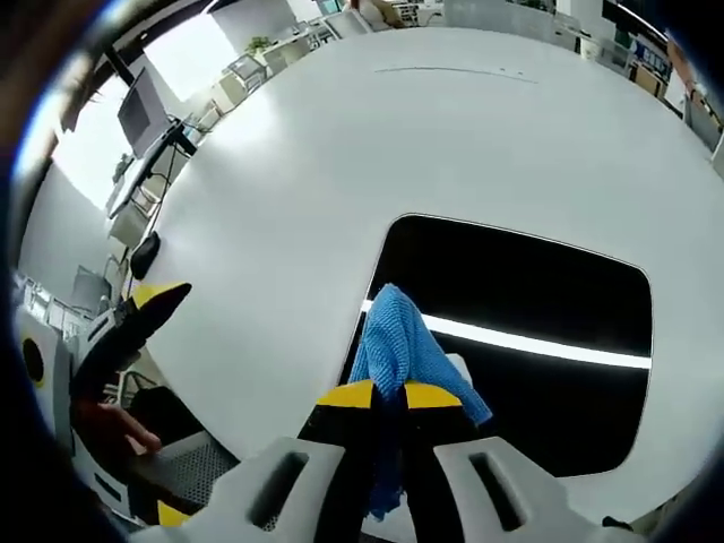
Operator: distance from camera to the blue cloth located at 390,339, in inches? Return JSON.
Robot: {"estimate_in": 4.2}
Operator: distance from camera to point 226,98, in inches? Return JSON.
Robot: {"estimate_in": 94.6}
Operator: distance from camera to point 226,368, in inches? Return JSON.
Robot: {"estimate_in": 6.4}
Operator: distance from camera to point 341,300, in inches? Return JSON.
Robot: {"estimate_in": 6.3}
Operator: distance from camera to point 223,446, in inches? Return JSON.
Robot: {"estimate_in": 5.3}
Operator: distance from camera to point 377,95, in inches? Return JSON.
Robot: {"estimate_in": 10.7}
